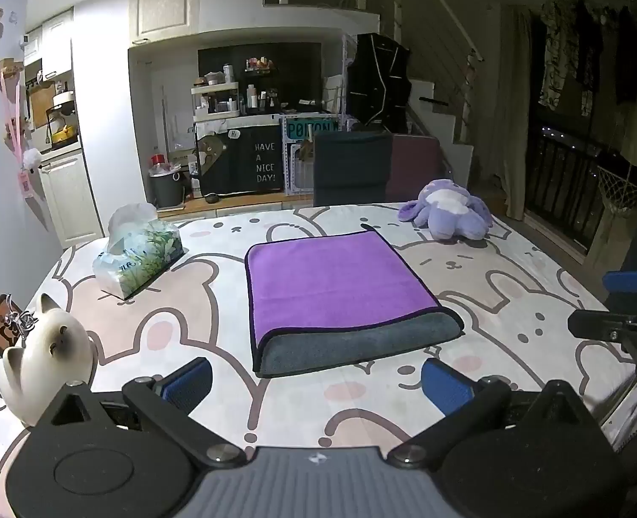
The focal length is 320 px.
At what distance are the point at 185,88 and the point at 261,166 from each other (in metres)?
0.943

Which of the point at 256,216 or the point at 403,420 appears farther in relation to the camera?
the point at 256,216

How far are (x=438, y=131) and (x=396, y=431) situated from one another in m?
2.453

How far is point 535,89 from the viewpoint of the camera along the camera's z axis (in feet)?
7.233

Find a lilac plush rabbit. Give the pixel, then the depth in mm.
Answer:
[447,210], 670 mm

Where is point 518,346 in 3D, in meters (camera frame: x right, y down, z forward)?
(0.309, 0.128, 0.403)

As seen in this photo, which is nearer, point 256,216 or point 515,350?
point 515,350

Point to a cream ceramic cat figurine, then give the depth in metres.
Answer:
(48, 354), 0.263 metres

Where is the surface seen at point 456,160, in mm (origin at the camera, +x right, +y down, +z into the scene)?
(1160, -854, 2419)

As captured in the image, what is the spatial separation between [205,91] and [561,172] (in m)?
3.055

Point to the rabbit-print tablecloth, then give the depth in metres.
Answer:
[508, 282], 0.547 metres

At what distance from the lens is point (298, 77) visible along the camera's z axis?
223.0cm

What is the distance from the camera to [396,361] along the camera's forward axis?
391mm

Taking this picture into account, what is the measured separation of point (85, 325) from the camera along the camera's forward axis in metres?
0.423

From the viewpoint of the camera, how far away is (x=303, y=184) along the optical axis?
2.301 m

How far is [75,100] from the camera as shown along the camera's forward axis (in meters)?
1.498

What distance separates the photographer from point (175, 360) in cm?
38.2

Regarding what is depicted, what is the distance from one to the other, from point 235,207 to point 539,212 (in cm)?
283.4

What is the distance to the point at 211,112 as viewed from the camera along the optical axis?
6.480ft

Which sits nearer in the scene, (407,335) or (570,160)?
(407,335)
